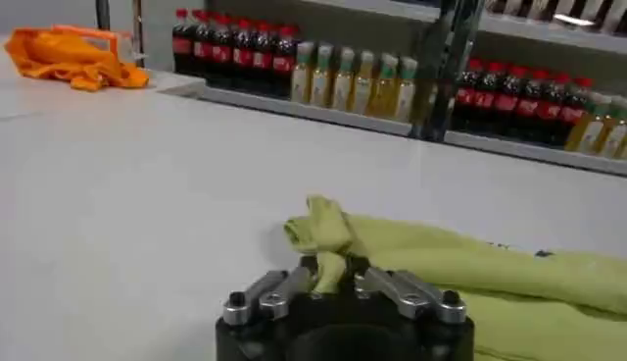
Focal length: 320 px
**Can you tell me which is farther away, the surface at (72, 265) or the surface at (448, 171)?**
The surface at (448, 171).

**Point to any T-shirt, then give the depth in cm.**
(460, 270), 24.0 cm

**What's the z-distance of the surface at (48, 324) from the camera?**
~15.2 cm.

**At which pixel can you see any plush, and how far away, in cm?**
No plush in this image.

